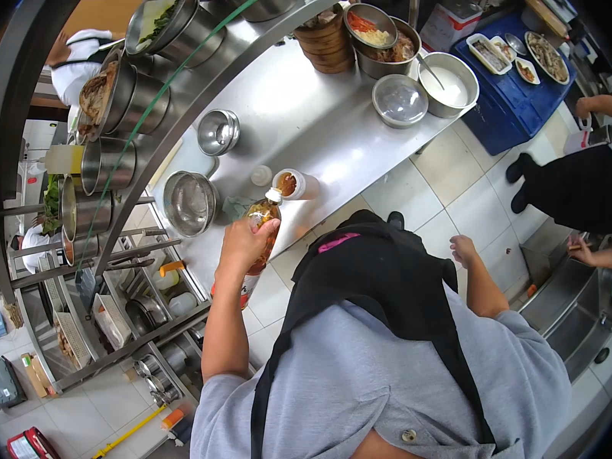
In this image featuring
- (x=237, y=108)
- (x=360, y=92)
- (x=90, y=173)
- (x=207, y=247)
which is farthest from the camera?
(x=207, y=247)

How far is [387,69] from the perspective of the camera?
543 millimetres

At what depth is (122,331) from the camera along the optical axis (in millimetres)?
917

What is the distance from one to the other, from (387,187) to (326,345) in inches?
49.28

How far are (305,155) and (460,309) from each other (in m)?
0.587

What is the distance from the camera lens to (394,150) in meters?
0.614

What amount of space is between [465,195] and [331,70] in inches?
45.89

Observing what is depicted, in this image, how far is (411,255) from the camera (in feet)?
1.165

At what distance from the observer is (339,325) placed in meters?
0.267

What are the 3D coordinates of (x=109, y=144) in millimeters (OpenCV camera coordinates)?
(-352, -159, 293)

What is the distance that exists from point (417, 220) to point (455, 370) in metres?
1.312

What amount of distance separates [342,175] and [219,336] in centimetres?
52.2

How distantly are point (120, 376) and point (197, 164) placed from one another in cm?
144.6

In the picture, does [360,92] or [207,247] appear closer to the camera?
[360,92]

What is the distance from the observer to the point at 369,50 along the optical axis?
1.588 feet

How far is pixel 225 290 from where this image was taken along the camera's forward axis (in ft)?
1.317

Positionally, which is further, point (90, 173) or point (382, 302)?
point (90, 173)

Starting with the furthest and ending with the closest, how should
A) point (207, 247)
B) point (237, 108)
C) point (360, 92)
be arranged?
point (207, 247) > point (237, 108) > point (360, 92)

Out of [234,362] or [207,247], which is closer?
[234,362]

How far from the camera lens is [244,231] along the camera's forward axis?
441mm

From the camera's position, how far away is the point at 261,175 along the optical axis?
0.692 m

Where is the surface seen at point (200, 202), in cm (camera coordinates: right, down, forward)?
(-36.5, -9.7, 75.8)

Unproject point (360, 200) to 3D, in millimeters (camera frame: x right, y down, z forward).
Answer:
(336, -179, 1415)
